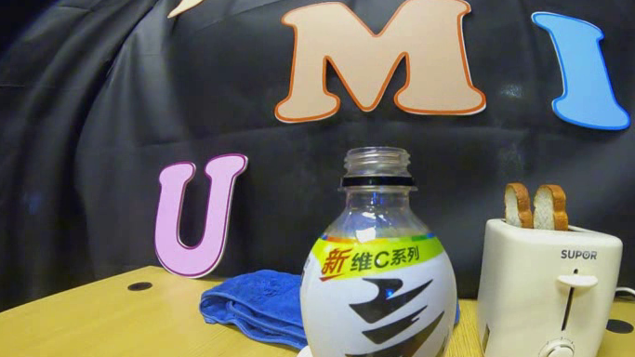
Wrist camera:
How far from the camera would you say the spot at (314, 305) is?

About 9.2 cm.

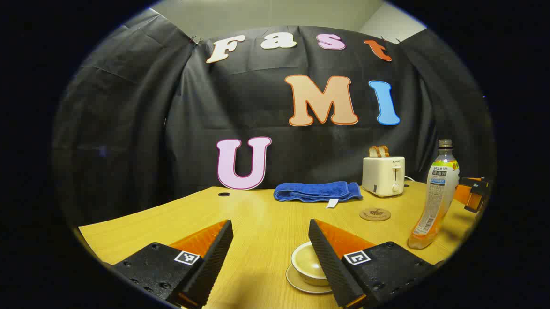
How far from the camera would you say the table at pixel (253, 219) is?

About 34.3 cm.

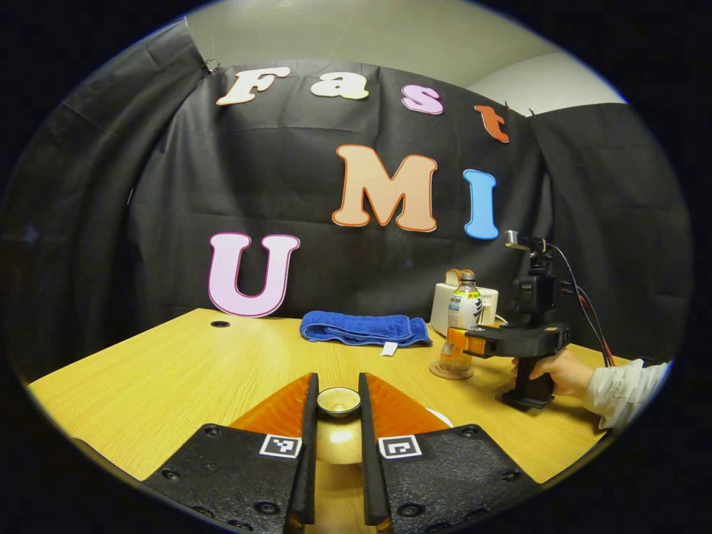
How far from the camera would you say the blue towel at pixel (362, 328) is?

About 57.5 cm.

